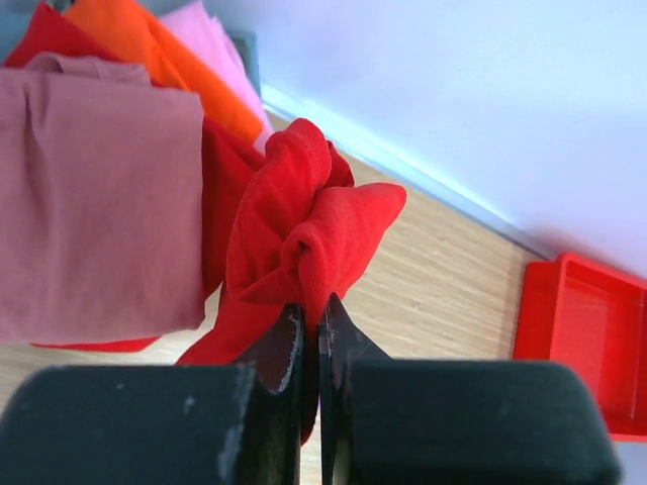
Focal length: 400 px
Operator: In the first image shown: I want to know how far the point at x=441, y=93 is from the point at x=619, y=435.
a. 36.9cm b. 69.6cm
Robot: b
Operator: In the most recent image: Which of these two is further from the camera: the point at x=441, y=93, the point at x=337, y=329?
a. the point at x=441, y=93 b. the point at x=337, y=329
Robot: a
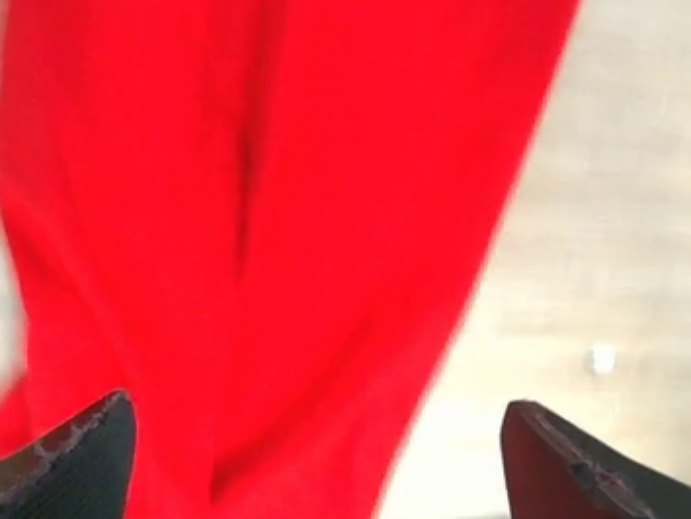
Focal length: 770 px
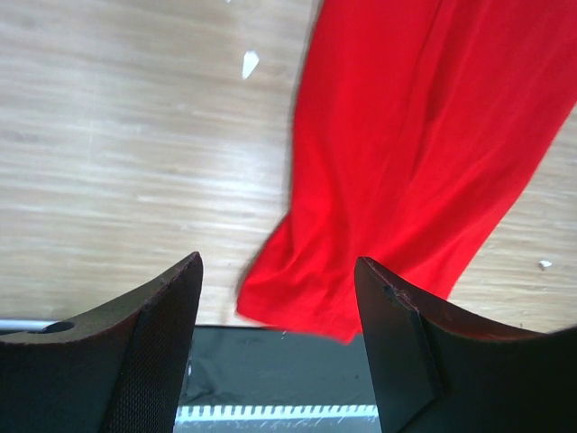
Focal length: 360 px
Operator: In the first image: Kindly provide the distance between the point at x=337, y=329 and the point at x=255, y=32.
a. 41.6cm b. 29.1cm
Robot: a
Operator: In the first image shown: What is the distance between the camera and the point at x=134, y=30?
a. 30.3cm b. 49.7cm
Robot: a
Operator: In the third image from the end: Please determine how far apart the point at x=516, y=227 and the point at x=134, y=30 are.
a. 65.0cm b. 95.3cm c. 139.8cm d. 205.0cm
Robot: a
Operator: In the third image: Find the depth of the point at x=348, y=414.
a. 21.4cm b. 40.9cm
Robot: b
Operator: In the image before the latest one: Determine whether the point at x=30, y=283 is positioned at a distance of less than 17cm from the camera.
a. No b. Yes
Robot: a
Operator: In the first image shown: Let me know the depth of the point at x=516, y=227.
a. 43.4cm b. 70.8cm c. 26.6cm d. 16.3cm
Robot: b
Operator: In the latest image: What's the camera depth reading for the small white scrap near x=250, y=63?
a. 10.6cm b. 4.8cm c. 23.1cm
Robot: c
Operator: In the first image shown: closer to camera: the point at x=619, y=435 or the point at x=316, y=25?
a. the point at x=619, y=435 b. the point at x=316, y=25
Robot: b
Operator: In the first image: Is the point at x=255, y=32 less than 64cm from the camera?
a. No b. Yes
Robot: b
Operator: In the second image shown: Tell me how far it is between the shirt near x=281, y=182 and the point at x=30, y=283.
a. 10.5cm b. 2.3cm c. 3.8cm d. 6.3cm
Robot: a
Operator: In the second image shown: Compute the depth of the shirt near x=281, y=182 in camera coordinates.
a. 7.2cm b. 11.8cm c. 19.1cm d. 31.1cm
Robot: d
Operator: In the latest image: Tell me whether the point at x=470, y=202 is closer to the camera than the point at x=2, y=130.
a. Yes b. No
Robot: b
